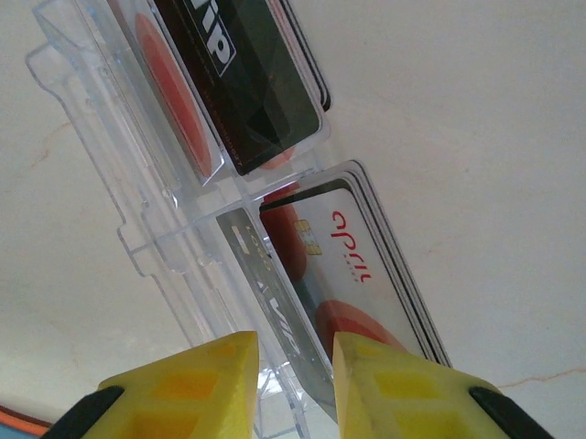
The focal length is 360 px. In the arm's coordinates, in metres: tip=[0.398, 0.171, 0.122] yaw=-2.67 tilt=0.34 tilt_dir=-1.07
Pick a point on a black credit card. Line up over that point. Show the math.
Black credit card: at (229, 41)
Going straight down, the gripper lands at: (297, 304)
Gap right in the image ≈ -0.017 m
Gap up in the image ≈ 0.079 m
Image right, in the arm's axes = (cos(yaw), sin(yaw)) = (cos(-2.67), sin(-2.67)) = (-0.891, -0.454)
Image up, in the arm's axes = (-sin(yaw), cos(yaw)) = (0.454, -0.891)
Move = gap right × image right + gap up × image up = -0.017 × (-0.891, -0.454) + 0.079 × (0.454, -0.891) = (0.051, -0.063) m
New position = tip + move = (0.398, 0.171) + (0.051, -0.063) = (0.449, 0.108) m
Distance to move = √(0.051² + (-0.063)²) = 0.081 m
Lined up before the move (within 0.02 m)? 0.081 ≥ 0.02, so no
